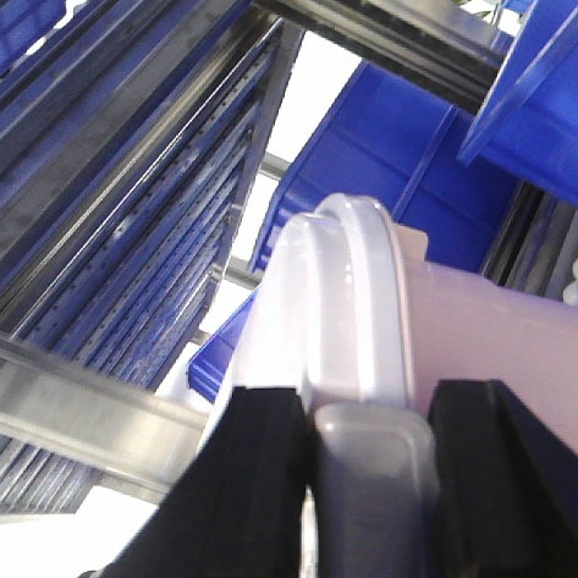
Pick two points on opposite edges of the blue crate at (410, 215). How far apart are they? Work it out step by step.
Physical size ≈ 29.5 cm
Endpoints: (296, 158), (484, 252)
Size in pixels = √((484 - 296)² + (252 - 158)²) = 210 px
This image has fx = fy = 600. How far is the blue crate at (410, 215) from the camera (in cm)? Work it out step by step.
Depth = focal length × physical size / size in pixels = 600 × 29.5 / 210 = 84.3 cm
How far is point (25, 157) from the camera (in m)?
0.423
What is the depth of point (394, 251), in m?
0.122
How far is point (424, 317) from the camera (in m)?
0.138
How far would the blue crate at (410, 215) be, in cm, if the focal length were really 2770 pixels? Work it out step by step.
Depth = focal length × physical size / size in pixels = 2770 × 29.5 / 210 = 389.1 cm
